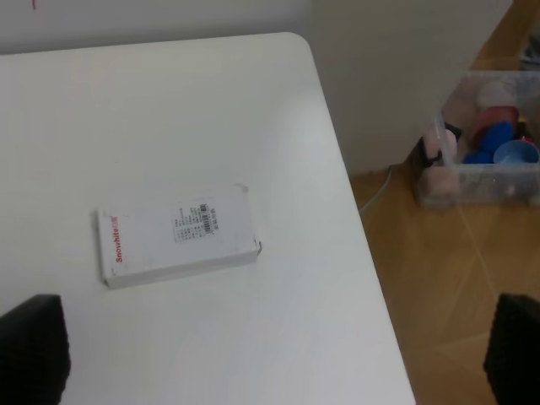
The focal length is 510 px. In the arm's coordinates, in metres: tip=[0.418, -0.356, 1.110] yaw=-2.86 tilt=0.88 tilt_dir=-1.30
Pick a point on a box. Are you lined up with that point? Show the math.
Box: at (194, 232)
Going straight down, the gripper lands: below the picture
Error right in the picture: about -0.075 m
Error up in the picture: about 0.190 m
Picture right, in the arm's axes = (cos(yaw), sin(yaw)) = (cos(-2.86), sin(-2.86)) = (-0.961, -0.278)
Picture up, in the arm's axes = (-sin(yaw), cos(yaw)) = (0.278, -0.961)
Move = error right * picture right + error up * picture up = -0.075 * (-0.961, -0.278) + 0.190 * (0.278, -0.961) = (0.125, -0.162) m
Target = tip + move = (0.418, -0.356) + (0.125, -0.162) = (0.543, -0.518) m
Distance to move = sqrt(0.125^2 + (-0.162)^2) = 0.205 m
Lined up (within 0.02 m)? 0.205 >= 0.02, so no
